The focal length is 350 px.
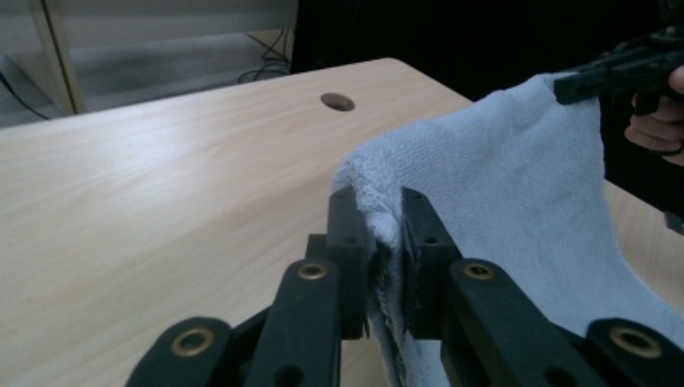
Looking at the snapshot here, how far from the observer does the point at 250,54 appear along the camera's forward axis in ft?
6.803

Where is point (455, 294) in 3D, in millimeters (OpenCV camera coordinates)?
(22, 20, 67)

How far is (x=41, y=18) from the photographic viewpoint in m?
1.069

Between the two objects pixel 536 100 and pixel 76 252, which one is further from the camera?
pixel 536 100

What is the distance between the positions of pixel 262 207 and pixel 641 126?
0.356 meters

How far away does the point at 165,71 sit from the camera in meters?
1.677

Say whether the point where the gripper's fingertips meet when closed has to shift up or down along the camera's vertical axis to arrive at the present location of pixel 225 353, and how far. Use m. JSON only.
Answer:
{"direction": "down", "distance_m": 0.019}

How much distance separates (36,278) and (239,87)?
0.301 m

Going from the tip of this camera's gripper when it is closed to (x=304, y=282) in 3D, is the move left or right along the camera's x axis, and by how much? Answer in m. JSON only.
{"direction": "left", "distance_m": 0.018}

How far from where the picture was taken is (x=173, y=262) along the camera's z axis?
0.246 meters

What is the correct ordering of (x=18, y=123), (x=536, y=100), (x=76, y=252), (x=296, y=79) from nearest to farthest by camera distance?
(x=76, y=252) → (x=536, y=100) → (x=296, y=79) → (x=18, y=123)

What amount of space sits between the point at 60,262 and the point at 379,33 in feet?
4.262

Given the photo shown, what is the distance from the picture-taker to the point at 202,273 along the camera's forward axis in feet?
0.805

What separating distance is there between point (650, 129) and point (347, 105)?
326mm

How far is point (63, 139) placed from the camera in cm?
30.4

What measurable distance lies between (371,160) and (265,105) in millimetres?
341

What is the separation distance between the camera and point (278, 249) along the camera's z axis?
0.911ft

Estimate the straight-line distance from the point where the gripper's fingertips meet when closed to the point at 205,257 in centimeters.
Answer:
18.5

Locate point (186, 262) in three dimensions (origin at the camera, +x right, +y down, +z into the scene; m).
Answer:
(-0.110, 0.049, 0.249)

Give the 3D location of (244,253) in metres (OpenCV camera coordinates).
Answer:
(-0.073, 0.047, 0.266)

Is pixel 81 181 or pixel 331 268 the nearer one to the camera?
pixel 331 268

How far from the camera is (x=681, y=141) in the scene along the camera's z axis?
0.316 meters

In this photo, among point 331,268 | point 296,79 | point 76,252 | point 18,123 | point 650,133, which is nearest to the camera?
point 331,268

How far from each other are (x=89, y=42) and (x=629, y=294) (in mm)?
1577

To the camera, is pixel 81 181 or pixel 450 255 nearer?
pixel 450 255

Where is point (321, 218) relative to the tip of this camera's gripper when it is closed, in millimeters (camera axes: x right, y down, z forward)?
(-27, 16, 201)

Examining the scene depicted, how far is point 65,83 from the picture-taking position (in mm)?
1218
